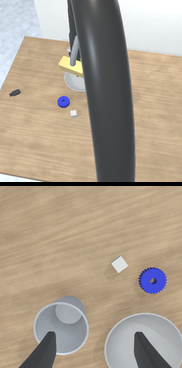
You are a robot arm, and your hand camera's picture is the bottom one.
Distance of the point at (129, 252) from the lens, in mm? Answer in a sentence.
I'd say 322 millimeters.

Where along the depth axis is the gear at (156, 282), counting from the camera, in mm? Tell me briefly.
Depth: 315 millimeters.

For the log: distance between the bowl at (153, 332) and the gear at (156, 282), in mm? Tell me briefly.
Just about 95 millimeters.

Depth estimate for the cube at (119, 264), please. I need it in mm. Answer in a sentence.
The cube at (119, 264) sits about 305 millimeters away.

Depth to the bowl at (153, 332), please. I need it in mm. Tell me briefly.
About 339 millimeters.

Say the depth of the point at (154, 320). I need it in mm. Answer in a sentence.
That's 325 millimeters.

